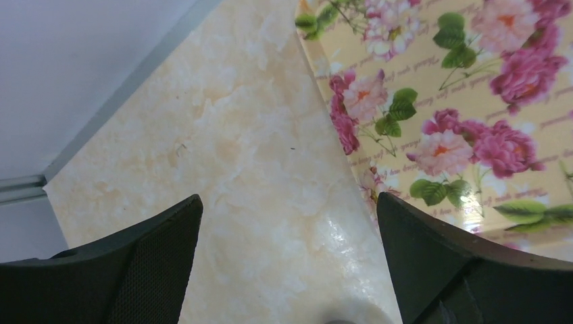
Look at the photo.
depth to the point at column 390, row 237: 12.8 cm
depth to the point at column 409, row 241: 10.9 cm
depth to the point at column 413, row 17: 19.1 cm
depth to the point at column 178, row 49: 28.8 cm
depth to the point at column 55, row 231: 45.8 cm
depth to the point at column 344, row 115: 21.5 cm
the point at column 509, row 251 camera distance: 7.7 cm
